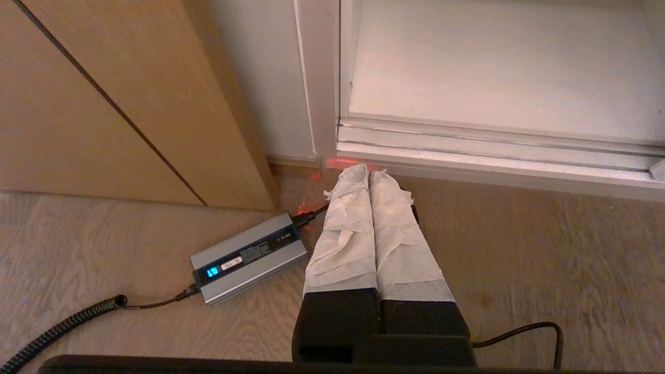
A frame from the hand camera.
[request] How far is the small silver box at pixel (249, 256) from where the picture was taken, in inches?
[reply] 27 inches.
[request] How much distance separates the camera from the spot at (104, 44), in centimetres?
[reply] 35 centimetres.
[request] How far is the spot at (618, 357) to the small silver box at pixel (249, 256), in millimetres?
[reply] 746 millimetres.
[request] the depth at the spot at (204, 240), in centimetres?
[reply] 75 centimetres.
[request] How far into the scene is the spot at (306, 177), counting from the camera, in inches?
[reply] 32 inches.
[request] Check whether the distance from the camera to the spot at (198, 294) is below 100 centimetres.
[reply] Yes.
